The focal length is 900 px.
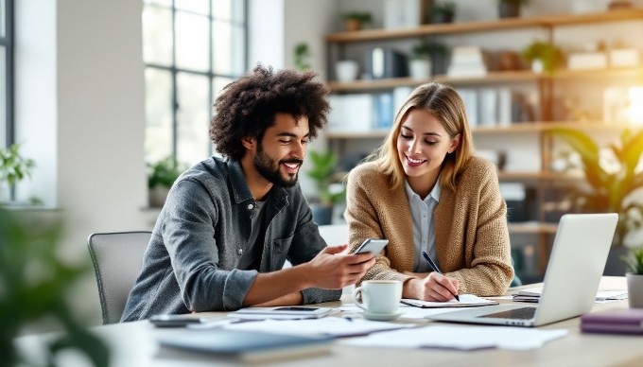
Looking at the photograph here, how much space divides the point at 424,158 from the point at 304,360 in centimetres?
151

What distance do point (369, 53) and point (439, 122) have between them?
12.7ft

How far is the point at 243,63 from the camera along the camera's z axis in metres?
6.30

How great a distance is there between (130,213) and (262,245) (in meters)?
2.64

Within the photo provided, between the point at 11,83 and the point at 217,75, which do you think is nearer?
the point at 11,83

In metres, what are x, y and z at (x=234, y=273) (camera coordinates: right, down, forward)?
(-0.19, 0.19, 1.92)

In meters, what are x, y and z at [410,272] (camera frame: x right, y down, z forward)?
(0.25, 0.25, 2.50)

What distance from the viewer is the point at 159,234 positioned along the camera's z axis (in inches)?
88.4

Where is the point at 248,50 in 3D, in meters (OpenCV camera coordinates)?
(-0.52, -0.94, 6.35)

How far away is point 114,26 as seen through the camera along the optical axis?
15.7ft

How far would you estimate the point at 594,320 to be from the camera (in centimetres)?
158

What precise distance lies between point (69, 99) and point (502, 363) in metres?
3.70

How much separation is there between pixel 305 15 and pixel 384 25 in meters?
0.60

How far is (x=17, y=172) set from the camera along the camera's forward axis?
4305 mm

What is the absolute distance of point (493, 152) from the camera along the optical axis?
20.0 ft

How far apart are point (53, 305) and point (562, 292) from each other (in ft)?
4.18

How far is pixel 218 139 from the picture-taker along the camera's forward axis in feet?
8.16

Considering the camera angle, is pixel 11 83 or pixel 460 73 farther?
pixel 460 73

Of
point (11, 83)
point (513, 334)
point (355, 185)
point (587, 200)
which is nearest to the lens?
point (513, 334)

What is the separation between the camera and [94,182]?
183 inches

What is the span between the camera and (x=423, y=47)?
634 centimetres

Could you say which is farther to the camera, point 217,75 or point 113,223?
point 217,75

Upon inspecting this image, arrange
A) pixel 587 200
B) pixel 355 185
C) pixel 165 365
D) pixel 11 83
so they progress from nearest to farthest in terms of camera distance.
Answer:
pixel 165 365, pixel 355 185, pixel 11 83, pixel 587 200
